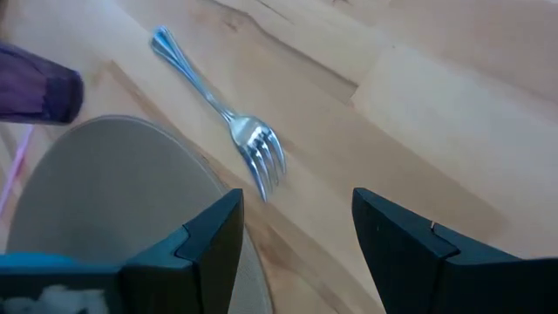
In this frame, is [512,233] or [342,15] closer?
[512,233]

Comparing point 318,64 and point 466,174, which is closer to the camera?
point 466,174

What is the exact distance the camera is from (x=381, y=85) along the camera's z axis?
157mm

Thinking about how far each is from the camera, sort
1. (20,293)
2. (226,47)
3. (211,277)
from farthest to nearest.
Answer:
(226,47)
(211,277)
(20,293)

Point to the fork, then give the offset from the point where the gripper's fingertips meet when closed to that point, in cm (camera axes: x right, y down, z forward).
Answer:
[220,108], offset (-5.2, -5.2, 9.8)

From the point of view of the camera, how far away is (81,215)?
27.7cm

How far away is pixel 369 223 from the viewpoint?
0.298 feet

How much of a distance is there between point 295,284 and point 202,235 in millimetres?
122

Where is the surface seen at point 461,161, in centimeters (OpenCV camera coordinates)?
(9.0, 0.3, 13.7)

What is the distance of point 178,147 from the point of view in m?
0.222

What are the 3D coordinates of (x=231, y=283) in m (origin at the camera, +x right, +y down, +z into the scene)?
(-0.014, 0.040, 0.088)

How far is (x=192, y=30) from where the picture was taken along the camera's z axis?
0.227 m

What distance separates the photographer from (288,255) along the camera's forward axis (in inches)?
6.89

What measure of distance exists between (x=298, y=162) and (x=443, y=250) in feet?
0.390

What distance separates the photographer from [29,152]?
0.337m

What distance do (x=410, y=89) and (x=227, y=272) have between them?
129 millimetres

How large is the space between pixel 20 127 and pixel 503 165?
1.580 feet

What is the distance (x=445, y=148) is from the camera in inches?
5.53
